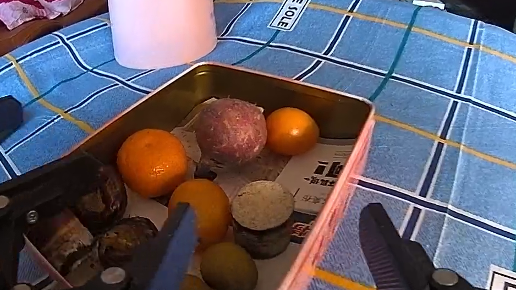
Width of the round brown fruit at (231, 128) please.
(A) 5 centimetres
(B) 2 centimetres
(C) 1 centimetre
(D) 3 centimetres
-> (A) 5 centimetres
